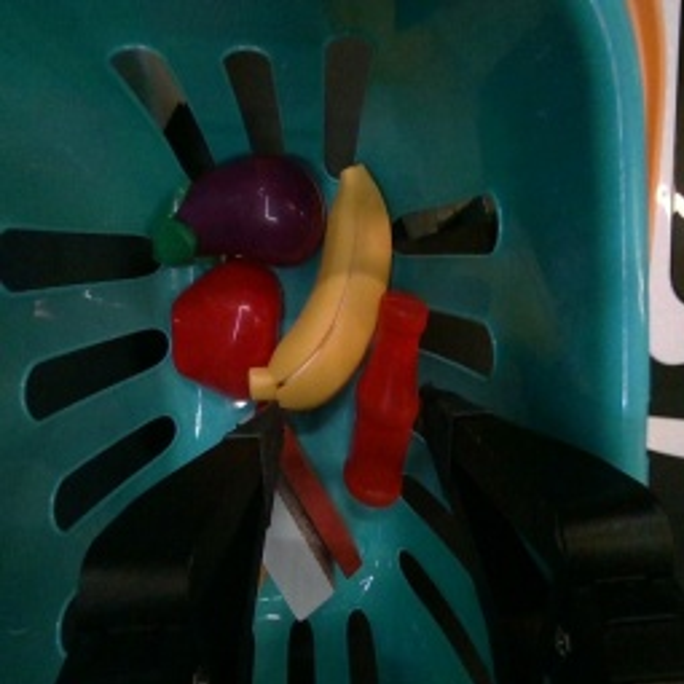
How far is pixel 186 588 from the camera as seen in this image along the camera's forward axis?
2.68 inches

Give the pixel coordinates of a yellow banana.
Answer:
[333, 291]

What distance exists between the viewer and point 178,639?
0.068m

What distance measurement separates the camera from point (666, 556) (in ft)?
0.233

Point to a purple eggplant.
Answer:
(256, 199)

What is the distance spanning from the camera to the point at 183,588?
0.068m

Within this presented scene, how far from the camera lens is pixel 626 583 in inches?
2.79

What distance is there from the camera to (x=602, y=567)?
0.232 ft

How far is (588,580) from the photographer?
0.231 ft

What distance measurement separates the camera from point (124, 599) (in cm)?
6.8

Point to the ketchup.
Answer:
(390,398)

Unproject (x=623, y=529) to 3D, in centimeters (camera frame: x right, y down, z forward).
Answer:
(4.9, 2.4, 7.1)

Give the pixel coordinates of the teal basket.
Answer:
(578, 162)

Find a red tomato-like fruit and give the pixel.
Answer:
[226, 320]

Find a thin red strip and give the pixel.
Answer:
[317, 510]
